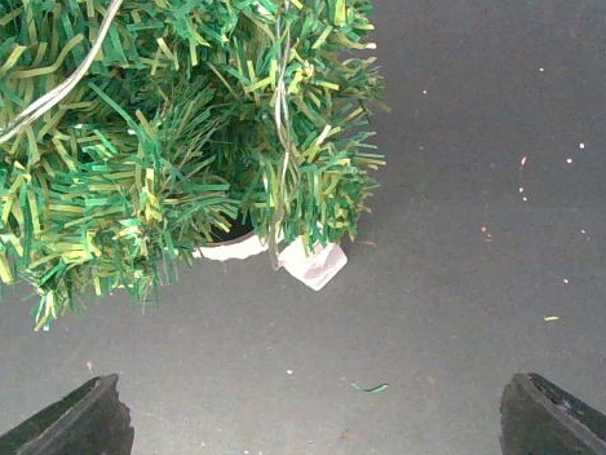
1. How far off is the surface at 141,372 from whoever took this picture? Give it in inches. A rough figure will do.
Roughly 14 inches from the viewpoint.
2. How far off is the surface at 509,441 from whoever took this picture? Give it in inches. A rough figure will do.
Roughly 4 inches from the viewpoint.
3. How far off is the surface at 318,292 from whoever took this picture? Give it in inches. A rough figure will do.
Roughly 14 inches from the viewpoint.
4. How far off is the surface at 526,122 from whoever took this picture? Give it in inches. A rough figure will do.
Roughly 14 inches from the viewpoint.
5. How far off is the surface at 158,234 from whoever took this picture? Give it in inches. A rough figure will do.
Roughly 6 inches from the viewpoint.
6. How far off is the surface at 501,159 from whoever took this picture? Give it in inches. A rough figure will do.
Roughly 14 inches from the viewpoint.
